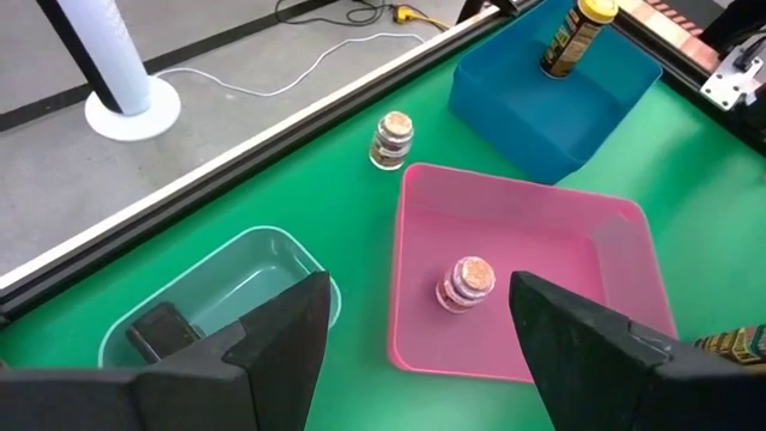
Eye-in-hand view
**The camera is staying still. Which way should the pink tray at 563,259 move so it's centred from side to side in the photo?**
left

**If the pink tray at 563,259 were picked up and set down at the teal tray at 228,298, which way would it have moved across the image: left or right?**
left

